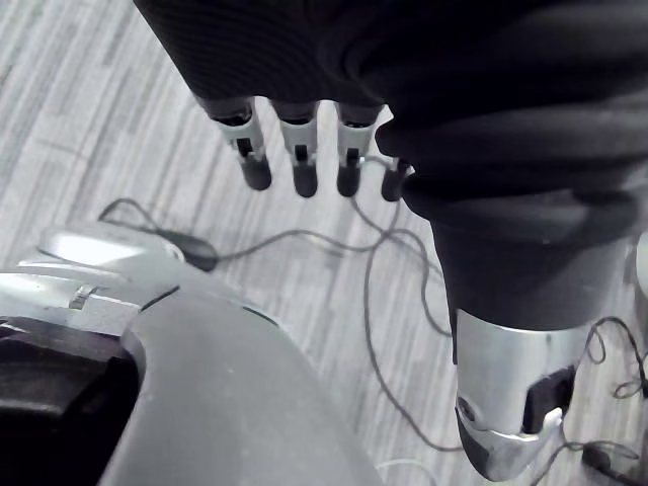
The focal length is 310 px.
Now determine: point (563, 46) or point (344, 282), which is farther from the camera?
point (344, 282)
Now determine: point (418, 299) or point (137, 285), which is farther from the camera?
point (418, 299)
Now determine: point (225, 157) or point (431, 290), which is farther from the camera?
point (431, 290)
